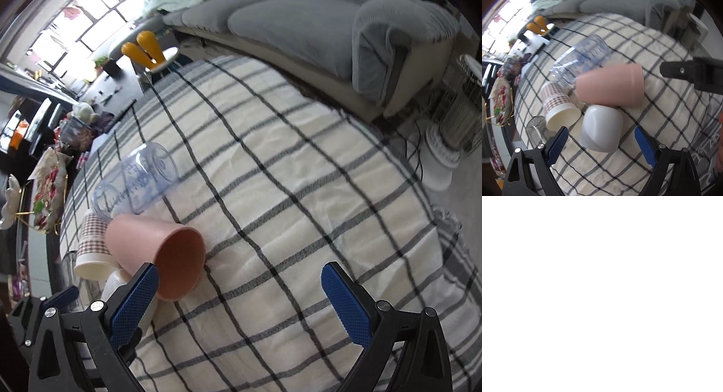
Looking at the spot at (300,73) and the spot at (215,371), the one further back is the spot at (300,73).
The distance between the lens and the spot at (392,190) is 15.7 cm.
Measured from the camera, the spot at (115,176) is 19.8 cm away.
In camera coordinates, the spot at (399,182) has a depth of 15.6 cm.
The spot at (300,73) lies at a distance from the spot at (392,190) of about 69.1 cm.
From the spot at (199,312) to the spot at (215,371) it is 7.6 cm.
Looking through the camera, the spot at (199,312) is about 17.7 cm away.
